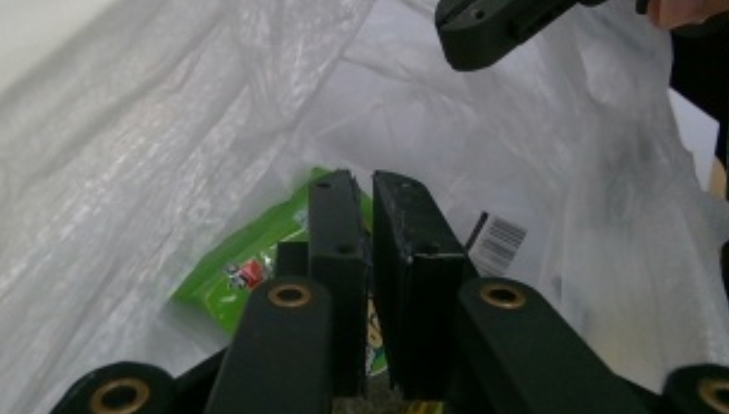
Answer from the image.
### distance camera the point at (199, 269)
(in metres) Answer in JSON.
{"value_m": 0.237}

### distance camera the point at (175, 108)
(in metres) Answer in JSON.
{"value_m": 0.280}

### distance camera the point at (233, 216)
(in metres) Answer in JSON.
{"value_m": 0.261}

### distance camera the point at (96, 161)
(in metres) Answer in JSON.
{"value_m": 0.247}

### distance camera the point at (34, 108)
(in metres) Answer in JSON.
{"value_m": 0.246}

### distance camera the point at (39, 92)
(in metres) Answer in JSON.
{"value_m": 0.252}

